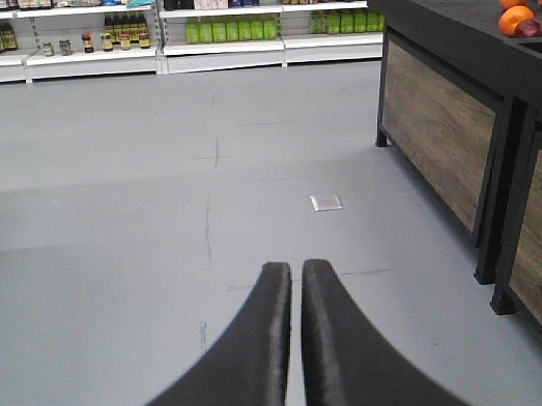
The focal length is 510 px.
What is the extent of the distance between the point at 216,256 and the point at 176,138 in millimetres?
1129

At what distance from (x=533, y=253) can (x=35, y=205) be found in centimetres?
185.0

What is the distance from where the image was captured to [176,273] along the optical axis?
1.716m

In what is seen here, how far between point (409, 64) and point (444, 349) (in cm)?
111.1

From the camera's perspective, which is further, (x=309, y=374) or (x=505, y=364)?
(x=505, y=364)

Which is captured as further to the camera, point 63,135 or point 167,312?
point 63,135

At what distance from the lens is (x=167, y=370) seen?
54.02 inches

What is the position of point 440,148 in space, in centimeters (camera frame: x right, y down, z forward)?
(58.8, -18.8, 175.2)

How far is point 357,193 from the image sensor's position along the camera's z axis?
2112 millimetres

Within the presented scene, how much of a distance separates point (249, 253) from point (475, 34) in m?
0.993

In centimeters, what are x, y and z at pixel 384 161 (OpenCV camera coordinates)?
(53.1, -19.6, 237.0)

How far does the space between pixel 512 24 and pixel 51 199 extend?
6.074 feet

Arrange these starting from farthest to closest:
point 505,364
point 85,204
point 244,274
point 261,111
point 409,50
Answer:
1. point 261,111
2. point 85,204
3. point 409,50
4. point 244,274
5. point 505,364

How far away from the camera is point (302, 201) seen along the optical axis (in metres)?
2.081

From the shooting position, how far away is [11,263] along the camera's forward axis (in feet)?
5.961

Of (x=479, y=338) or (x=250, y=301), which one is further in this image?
(x=479, y=338)

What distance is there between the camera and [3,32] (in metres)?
3.919

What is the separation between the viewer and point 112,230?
1968mm

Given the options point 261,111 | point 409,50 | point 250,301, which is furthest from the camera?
point 261,111

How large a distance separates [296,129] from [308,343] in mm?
2697

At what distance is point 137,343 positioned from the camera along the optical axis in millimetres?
1461

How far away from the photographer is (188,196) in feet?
7.136

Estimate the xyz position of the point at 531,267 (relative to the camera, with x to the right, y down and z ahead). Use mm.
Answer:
(630, 157, 1241)
